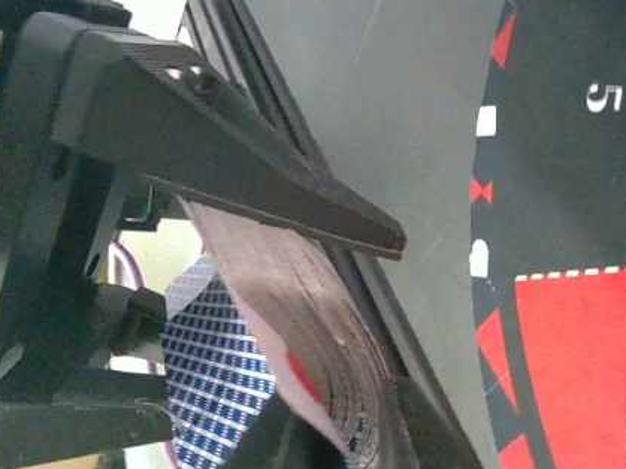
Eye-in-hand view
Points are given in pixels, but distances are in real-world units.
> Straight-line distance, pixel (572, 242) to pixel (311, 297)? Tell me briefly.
roughly 14.1 centimeters
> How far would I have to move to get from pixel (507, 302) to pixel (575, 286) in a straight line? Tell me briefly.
Straight line: 3.2 centimeters.
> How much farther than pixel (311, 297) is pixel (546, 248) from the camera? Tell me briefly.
11.6 centimeters behind.
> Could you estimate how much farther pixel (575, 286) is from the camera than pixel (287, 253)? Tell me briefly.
9.2 centimeters farther.
